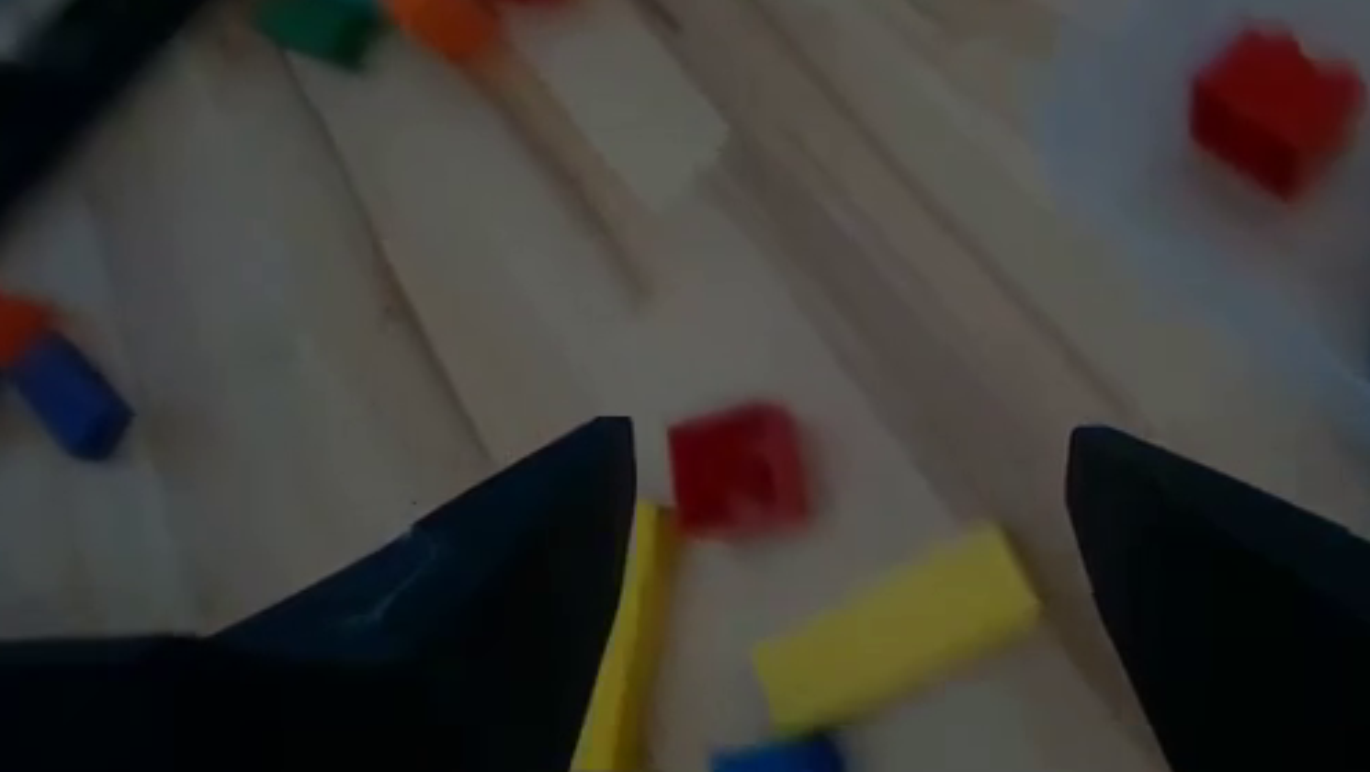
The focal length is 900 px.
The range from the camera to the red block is 24.1 cm.
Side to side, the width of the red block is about 3.7 cm.
